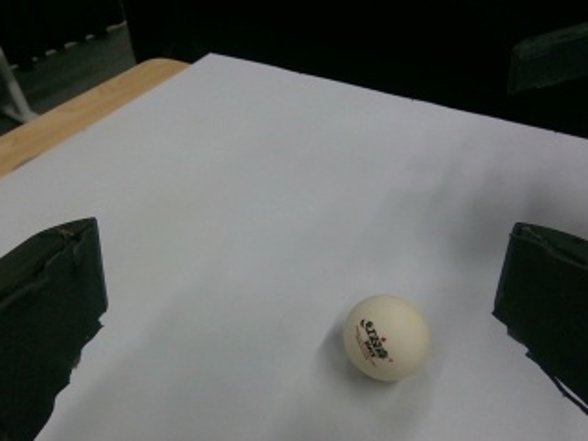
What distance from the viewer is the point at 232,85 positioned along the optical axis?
424 millimetres

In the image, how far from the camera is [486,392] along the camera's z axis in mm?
201

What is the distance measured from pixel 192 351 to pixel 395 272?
0.130 meters

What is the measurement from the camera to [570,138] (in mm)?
363

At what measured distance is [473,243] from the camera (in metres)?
0.272

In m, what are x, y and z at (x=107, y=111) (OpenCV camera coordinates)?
(-0.206, -0.121, 0.425)

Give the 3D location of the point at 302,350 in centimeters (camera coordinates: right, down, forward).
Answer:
(0.4, 6.8, 21.2)

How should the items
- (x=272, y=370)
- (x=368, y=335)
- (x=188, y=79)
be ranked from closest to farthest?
(x=368, y=335) → (x=272, y=370) → (x=188, y=79)

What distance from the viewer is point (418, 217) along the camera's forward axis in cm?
28.7

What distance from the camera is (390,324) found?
18.1 cm

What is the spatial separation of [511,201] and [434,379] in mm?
162

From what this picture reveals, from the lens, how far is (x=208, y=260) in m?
0.252

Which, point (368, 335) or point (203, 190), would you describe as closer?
point (368, 335)

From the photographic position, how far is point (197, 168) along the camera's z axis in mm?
321

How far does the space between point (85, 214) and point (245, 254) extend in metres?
0.124

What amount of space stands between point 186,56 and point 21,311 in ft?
4.764

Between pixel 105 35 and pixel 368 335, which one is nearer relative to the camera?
pixel 368 335
